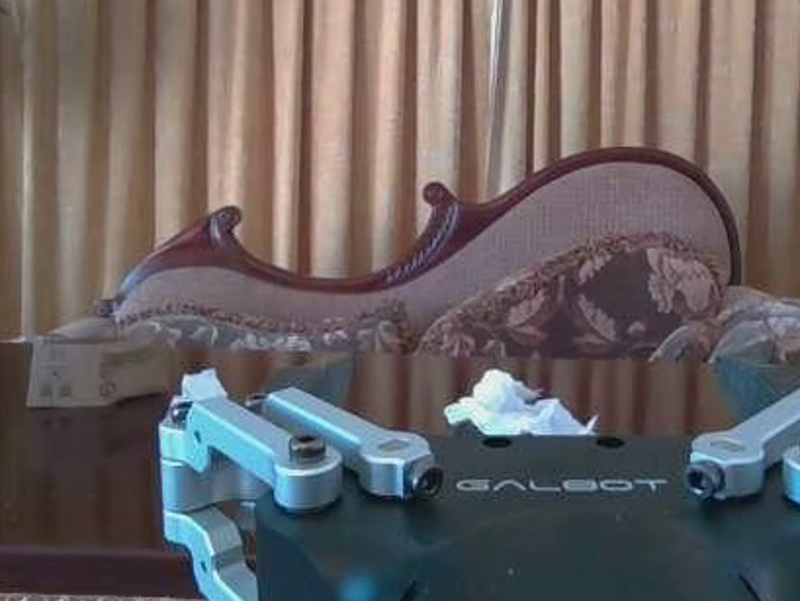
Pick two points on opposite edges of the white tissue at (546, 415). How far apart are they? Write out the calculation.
Actual span ≈ 10.5 cm
Opposite edges: (470, 396), (593, 427)
Span in the image = √((593 − 470)² + (427 − 396)²) = 127 px
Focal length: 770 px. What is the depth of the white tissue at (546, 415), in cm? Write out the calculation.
Depth = focal length × actual span / span in the image = 770 × 10.5 / 127 = 63.7 cm
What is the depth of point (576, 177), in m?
2.022
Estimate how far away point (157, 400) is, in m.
0.675
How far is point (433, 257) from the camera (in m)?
2.033
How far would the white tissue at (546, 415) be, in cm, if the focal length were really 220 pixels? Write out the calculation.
Depth = focal length × actual span / span in the image = 220 × 10.5 / 127 = 18.2 cm
